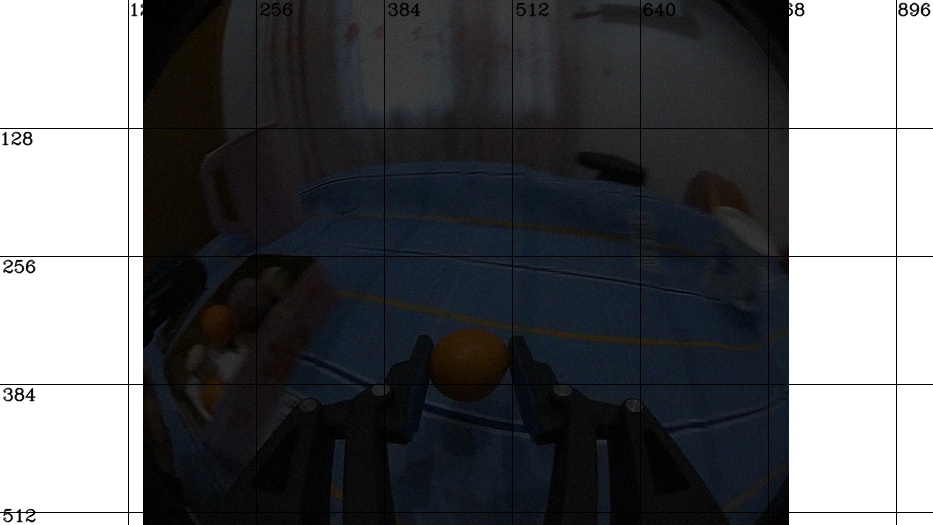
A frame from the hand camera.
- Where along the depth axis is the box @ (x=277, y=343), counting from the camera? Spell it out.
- Six inches.
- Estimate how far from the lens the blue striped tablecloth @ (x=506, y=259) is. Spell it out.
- Ten inches.
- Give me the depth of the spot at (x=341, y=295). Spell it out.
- Nine inches.
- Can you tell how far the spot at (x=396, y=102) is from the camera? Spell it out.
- Thirty-seven inches.
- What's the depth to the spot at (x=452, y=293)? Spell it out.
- Nine inches.
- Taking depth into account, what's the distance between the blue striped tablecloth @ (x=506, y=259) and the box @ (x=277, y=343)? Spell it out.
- Nine inches.
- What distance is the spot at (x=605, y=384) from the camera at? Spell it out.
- Six inches.
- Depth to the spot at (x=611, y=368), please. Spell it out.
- Six inches.
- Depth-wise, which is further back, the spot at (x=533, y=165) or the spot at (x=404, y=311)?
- The spot at (x=533, y=165).
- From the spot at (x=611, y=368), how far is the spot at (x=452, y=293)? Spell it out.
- Six inches.
